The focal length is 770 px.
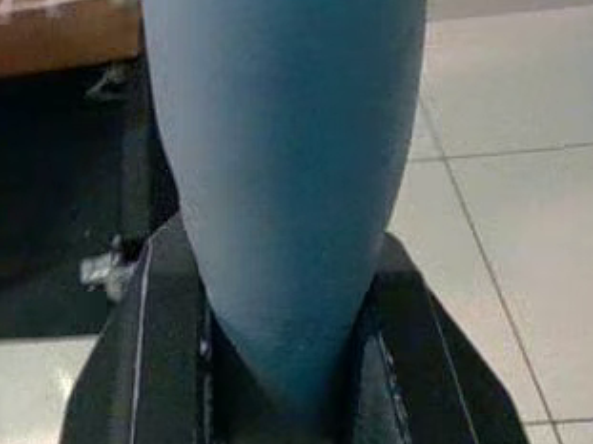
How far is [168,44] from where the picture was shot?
59 mm

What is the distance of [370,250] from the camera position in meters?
0.073

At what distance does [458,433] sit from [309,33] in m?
0.037

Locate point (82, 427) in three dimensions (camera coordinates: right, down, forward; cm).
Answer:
(-1.9, 1.8, 6.8)

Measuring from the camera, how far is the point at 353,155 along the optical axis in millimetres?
63

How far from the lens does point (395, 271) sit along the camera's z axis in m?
0.082

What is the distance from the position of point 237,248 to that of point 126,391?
0.052ft

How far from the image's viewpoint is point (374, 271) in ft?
0.255

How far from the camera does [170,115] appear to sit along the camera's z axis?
0.063 metres

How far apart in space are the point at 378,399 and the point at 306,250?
0.017 meters

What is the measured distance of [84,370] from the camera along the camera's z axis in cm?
7.4

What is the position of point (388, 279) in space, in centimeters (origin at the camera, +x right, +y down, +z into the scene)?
(0.9, 0.6, 8.0)

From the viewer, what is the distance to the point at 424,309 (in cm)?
7.9

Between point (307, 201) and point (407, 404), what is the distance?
20mm

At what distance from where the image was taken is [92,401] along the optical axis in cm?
7.0

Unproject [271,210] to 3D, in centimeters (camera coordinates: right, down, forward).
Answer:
(-0.2, -0.1, 6.4)

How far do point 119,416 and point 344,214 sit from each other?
0.084ft
